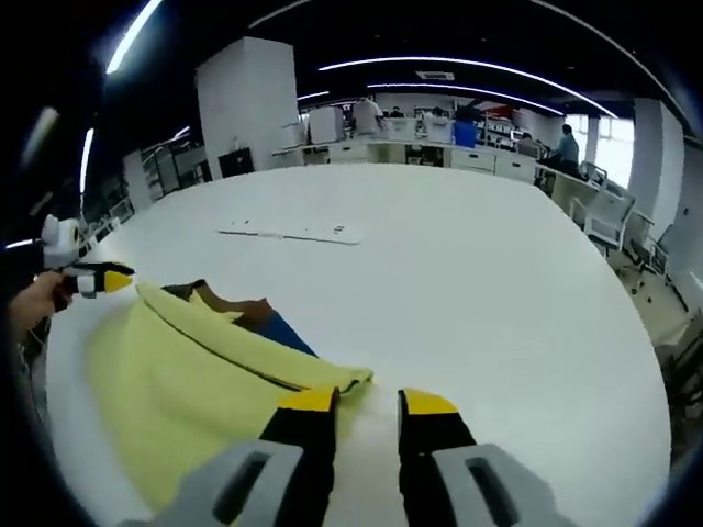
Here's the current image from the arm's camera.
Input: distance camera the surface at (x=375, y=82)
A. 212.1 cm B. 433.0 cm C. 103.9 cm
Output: B
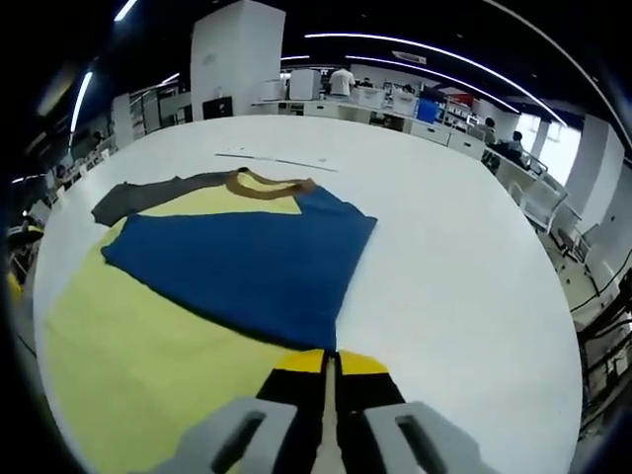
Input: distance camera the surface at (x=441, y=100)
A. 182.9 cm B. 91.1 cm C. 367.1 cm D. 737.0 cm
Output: C
